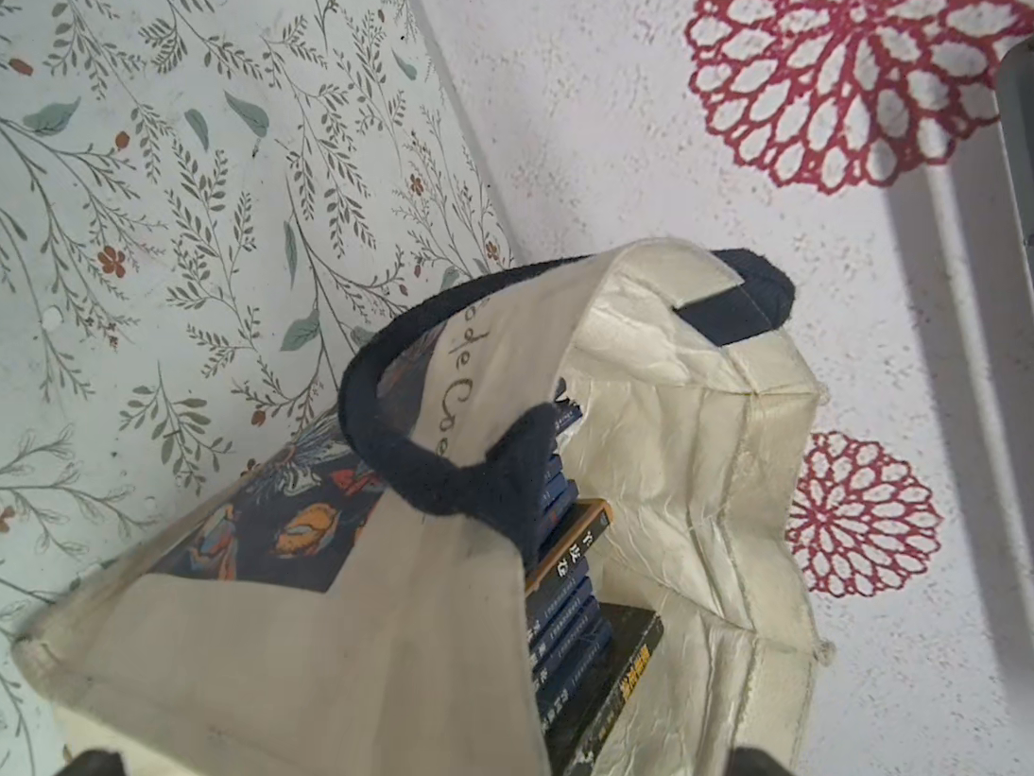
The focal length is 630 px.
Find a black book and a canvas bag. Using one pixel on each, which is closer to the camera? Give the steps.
Black book: at (577, 731), depth ≈ 32.6 cm
Canvas bag: at (294, 660), depth ≈ 20.2 cm
Depths: 20.2 < 32.6
Closer: canvas bag
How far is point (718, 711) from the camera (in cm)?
35.5
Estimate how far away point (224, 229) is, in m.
0.369
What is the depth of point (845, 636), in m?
0.620
